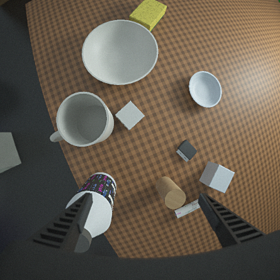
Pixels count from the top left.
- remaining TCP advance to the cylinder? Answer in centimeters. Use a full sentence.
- In the pointing direction, the distance still to close between the jaws and the cylinder is 15.2 centimetres.
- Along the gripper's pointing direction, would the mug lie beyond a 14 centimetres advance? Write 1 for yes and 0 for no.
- 1
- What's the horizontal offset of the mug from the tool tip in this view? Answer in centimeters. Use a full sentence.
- The horizontal offset in the image from the tool tip to the mug is 11.6 centimetres left.
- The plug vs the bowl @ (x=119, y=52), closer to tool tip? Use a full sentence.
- Of the plug and the bowl @ (x=119, y=52), the one the claw is nearest to is the plug.
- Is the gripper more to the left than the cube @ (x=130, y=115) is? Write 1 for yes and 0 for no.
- 0
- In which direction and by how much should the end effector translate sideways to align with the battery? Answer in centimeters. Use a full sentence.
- Compared with the fingertips, the battery sits off to the side by 11.4 centimetres right.
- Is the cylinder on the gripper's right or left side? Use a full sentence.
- Horizontally, the cylinder is offset from the gripper to the right.
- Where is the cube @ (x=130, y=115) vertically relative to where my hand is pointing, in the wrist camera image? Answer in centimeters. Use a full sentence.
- Measured in the wrist cam image, the cube @ (x=130, y=115)'s vertical distance from the end effector's aim line is 2.6 centimetres up.
